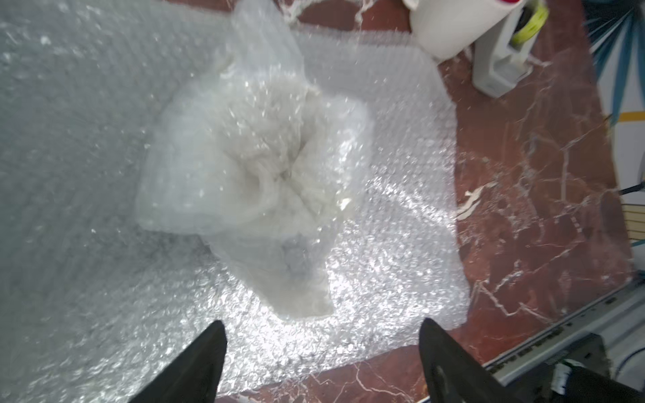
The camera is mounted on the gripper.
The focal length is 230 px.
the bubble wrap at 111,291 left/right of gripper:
Left
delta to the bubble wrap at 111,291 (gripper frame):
Left: 159 mm; down: 46 mm; forward: 60 mm
